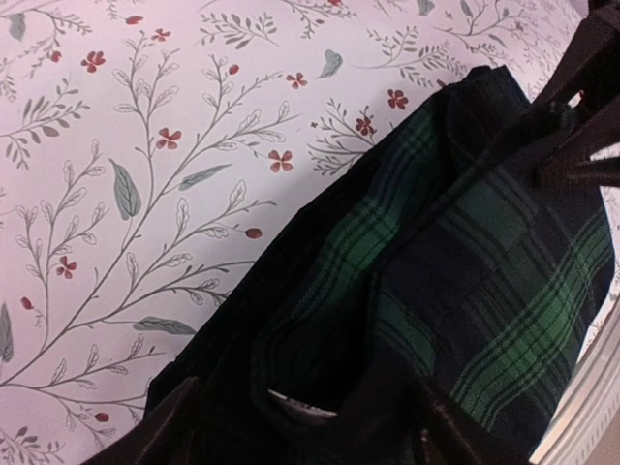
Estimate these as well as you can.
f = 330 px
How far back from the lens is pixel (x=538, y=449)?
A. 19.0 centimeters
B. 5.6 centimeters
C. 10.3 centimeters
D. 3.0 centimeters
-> A
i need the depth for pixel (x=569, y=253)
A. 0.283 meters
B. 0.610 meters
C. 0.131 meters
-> C
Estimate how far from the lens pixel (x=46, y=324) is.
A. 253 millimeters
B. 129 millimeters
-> B
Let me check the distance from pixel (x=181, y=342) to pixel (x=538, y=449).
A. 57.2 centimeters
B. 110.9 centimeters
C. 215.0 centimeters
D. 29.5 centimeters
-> D
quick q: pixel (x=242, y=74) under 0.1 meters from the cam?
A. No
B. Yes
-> A
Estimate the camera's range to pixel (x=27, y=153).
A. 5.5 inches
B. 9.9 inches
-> A
